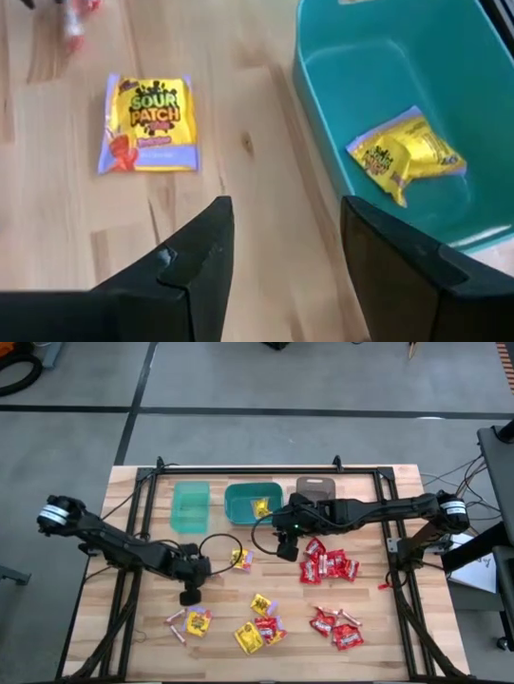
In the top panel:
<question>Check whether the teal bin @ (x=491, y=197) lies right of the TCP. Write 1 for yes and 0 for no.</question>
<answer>1</answer>
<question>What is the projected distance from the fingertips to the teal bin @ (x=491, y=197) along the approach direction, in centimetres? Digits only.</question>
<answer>16.0</answer>
